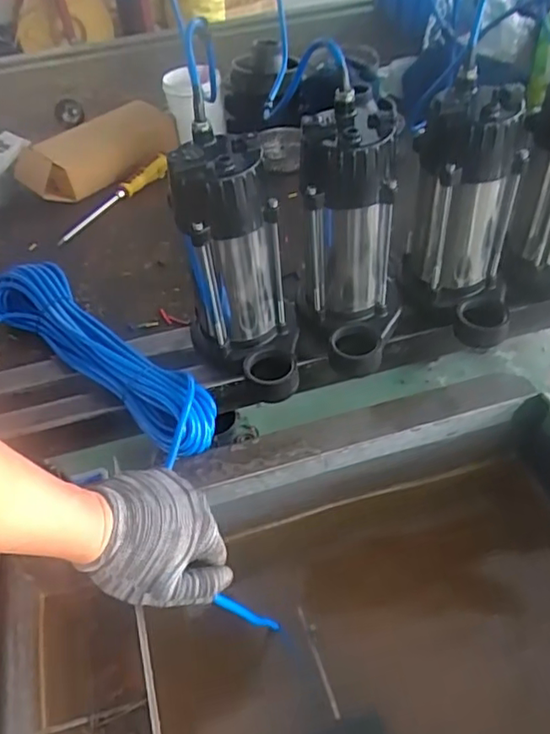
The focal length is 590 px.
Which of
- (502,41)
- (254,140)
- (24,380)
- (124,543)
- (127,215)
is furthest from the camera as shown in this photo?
(502,41)

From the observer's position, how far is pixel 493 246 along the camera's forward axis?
0.638m

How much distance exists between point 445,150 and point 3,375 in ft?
1.735

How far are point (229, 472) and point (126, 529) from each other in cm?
15.0

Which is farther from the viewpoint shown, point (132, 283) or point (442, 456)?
point (132, 283)

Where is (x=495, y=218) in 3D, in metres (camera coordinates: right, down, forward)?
(0.229, -0.154, 0.610)

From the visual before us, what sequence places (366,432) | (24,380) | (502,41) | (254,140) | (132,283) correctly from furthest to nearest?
(502,41)
(132,283)
(24,380)
(366,432)
(254,140)

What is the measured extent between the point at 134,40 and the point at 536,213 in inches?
39.28

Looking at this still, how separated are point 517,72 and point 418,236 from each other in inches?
23.48

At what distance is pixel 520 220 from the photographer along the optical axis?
674 millimetres

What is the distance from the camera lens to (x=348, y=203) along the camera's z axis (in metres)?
0.543

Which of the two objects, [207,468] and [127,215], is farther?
[127,215]

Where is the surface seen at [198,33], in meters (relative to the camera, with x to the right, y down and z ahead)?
(-0.071, -0.310, 0.547)

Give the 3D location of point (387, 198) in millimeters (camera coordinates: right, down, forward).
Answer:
(105, -158, 551)

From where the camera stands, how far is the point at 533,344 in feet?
5.417

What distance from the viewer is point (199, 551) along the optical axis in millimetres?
462

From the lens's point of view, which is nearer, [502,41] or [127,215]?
[127,215]

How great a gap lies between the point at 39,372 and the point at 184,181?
0.990ft

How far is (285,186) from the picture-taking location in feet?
3.061

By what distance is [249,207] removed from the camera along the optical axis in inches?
20.64

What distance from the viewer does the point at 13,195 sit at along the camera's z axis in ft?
2.886

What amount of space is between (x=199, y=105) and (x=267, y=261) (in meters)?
0.155

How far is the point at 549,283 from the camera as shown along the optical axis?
67.4 centimetres
